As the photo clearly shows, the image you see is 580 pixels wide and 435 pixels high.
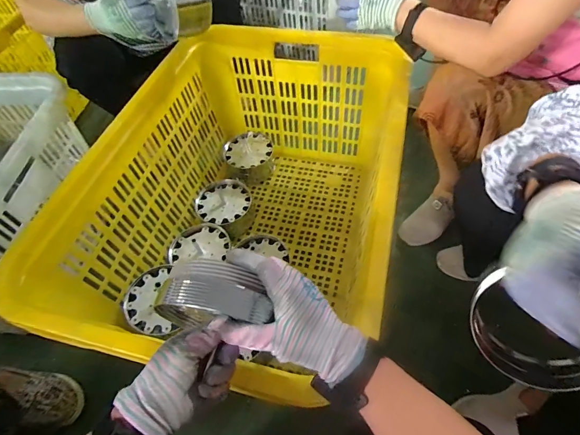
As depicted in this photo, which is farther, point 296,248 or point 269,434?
point 296,248

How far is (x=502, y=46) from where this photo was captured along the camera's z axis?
1.967ft

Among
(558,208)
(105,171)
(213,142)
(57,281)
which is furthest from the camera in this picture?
(213,142)

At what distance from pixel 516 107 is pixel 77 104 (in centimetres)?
149.0

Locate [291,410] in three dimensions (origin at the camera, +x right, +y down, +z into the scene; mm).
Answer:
(3, 462, 815)

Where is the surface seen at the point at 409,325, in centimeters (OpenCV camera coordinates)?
(31.4, 28.2, 88.2)

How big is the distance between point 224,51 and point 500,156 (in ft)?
2.59

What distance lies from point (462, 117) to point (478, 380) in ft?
1.81

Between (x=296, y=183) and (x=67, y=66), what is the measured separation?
0.67 meters

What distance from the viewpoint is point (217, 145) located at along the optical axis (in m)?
1.10

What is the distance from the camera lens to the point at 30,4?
2.710ft

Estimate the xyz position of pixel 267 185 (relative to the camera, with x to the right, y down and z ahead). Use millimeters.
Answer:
(-68, -99, 1069)

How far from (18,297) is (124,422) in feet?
1.24

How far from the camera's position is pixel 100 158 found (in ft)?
2.29

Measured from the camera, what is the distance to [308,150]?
1.13 metres

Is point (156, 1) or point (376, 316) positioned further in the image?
point (156, 1)

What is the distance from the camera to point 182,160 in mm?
950

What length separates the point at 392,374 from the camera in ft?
1.06

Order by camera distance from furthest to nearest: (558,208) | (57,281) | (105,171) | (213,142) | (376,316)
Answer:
(213,142) > (105,171) > (57,281) > (376,316) > (558,208)

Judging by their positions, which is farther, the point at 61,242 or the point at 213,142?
the point at 213,142

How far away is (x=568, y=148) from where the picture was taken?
0.41 m

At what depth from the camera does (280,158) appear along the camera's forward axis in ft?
3.69

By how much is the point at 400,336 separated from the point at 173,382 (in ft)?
2.29
